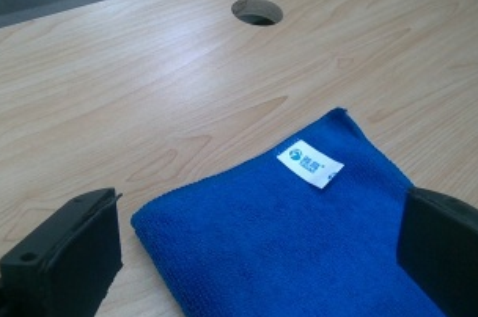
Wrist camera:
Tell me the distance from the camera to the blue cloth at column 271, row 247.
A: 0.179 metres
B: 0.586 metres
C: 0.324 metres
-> A
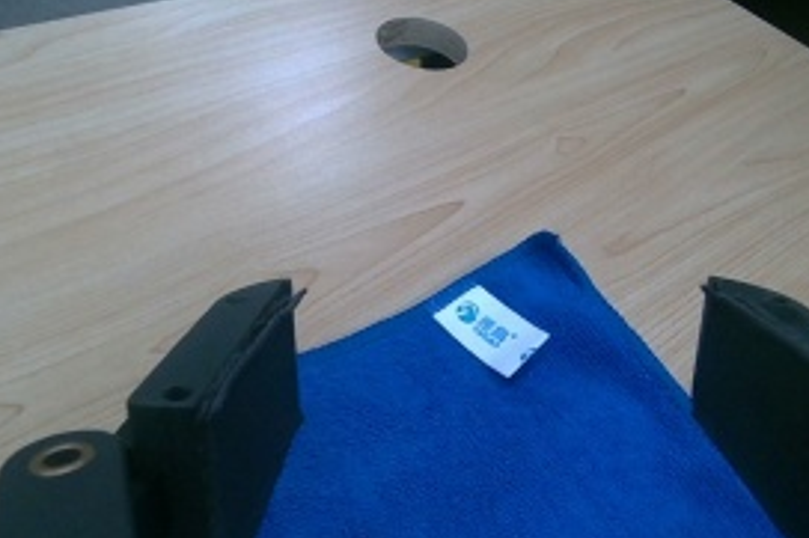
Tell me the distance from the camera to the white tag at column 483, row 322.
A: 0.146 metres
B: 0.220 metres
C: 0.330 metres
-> B
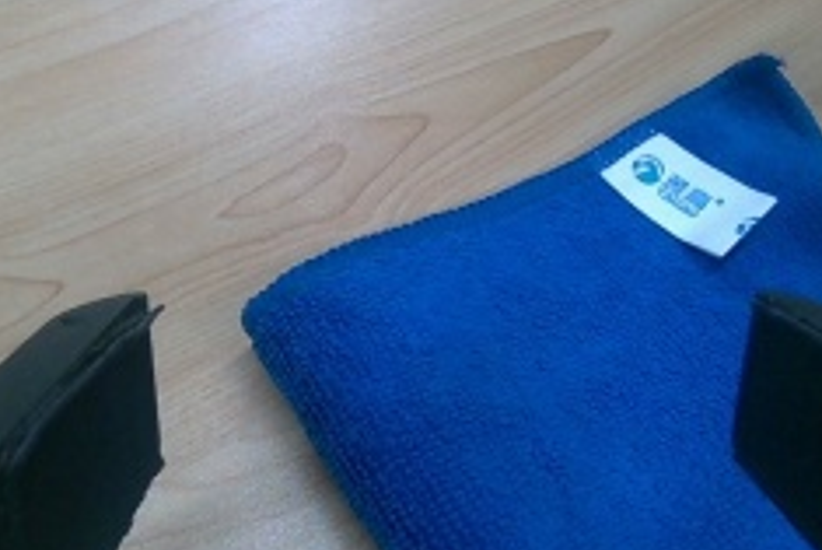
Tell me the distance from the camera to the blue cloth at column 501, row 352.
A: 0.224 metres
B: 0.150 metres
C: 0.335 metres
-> B
